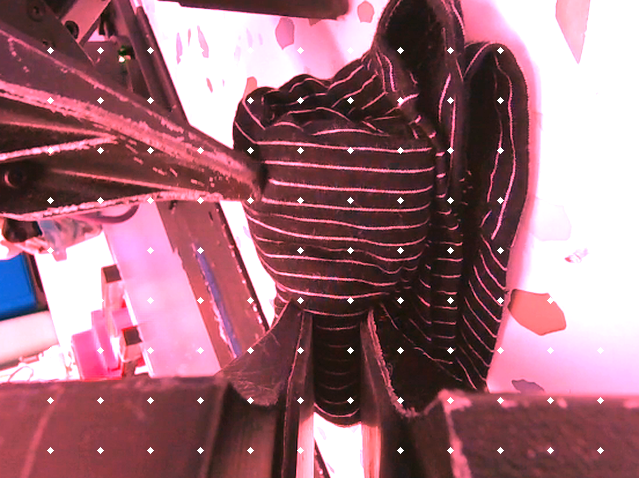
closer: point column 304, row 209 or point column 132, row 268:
Point column 304, row 209.
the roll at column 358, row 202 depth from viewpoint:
107 millimetres.
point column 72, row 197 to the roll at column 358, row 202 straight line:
82 millimetres.
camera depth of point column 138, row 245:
543 millimetres.
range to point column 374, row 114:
120 millimetres.
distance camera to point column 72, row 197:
131 millimetres.
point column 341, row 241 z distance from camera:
112 millimetres.
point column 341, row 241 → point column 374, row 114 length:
36 millimetres.
